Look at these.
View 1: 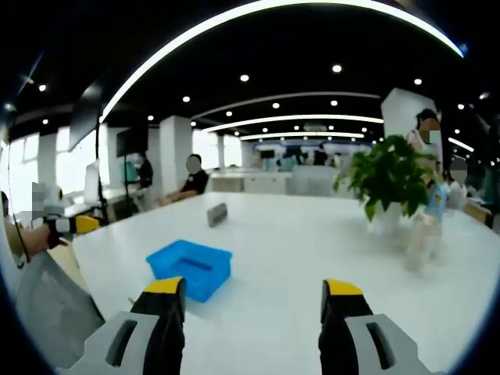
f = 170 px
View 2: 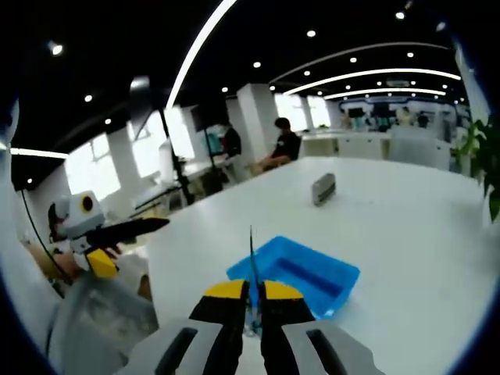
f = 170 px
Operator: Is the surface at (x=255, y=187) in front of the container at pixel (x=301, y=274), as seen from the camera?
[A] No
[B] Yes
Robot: A
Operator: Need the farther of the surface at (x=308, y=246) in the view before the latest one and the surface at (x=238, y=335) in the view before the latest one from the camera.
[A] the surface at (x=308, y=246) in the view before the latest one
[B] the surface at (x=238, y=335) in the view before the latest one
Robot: A
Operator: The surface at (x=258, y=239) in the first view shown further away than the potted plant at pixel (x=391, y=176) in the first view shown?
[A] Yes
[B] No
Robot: A
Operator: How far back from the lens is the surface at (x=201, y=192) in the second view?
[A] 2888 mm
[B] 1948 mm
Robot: A
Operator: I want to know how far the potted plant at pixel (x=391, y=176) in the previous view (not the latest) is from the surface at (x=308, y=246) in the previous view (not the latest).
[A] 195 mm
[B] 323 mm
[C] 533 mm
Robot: B
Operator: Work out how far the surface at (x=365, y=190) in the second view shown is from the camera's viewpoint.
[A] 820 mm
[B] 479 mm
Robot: B
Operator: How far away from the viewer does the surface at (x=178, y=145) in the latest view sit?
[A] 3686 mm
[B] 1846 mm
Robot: A
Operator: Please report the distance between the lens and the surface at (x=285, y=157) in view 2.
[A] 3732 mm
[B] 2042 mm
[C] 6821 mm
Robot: B
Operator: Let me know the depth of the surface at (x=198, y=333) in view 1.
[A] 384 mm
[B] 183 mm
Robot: B
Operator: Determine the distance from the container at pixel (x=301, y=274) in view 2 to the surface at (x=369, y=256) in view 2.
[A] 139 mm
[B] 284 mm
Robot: A
